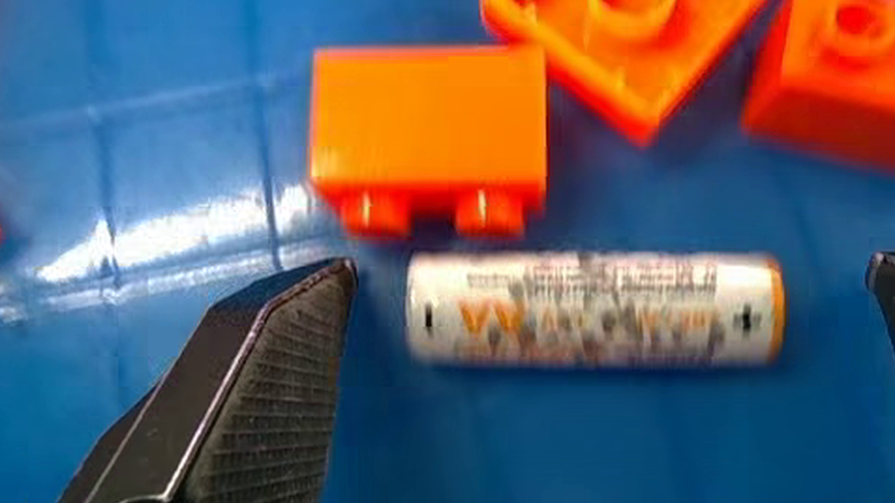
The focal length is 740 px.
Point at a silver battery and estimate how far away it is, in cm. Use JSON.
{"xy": [595, 312], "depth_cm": 9.5}
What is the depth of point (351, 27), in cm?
11.7
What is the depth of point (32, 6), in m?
0.12
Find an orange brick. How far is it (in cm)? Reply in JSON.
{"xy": [428, 134], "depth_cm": 9.4}
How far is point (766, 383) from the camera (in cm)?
10.2
